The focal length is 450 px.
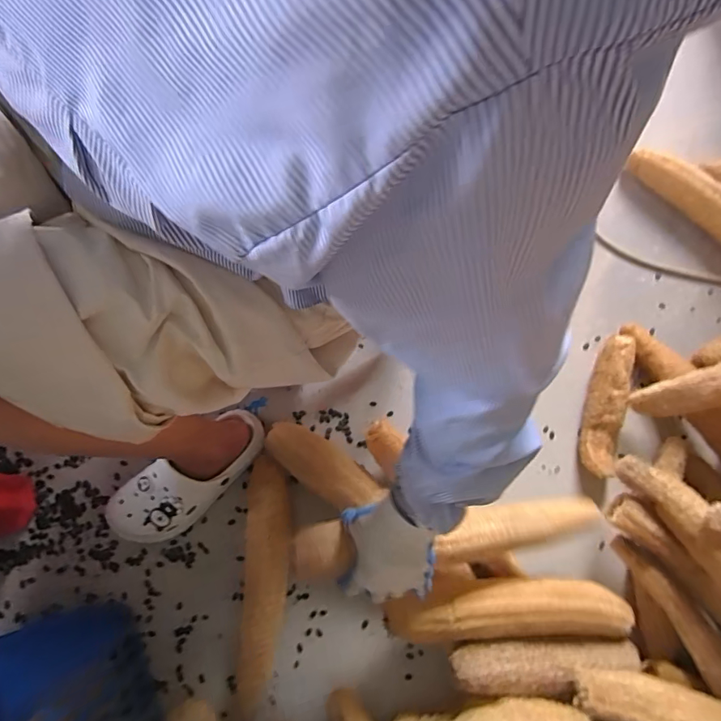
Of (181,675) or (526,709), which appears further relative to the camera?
(181,675)

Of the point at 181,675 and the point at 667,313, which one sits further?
the point at 667,313

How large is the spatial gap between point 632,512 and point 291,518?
49.0 cm

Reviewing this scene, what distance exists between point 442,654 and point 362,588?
0.293 metres

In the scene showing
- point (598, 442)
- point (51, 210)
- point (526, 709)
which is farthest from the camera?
point (598, 442)

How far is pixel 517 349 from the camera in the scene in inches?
10.13

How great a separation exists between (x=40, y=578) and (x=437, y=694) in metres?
0.634

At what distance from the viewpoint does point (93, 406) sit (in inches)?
13.49

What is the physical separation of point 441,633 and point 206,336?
1.592 feet

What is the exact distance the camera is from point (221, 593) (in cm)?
67.8

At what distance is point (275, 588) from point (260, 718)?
204mm

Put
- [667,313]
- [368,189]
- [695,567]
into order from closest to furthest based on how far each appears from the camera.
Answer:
[368,189] → [695,567] → [667,313]

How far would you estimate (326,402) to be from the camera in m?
0.764

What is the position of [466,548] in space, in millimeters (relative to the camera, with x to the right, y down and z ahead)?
(130, 235, 559)

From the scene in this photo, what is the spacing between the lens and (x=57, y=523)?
68.2cm

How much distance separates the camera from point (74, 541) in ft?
2.222

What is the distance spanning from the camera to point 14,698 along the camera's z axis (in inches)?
12.76

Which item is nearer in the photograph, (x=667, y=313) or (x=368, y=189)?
(x=368, y=189)

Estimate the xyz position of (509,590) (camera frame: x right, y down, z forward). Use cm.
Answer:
(19.9, 31.0, 60.4)

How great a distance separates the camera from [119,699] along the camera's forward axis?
54.8 centimetres

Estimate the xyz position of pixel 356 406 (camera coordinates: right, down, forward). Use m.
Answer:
(-0.009, 0.079, 0.762)

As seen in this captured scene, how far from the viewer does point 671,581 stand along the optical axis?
644 mm

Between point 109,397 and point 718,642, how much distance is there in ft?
2.663
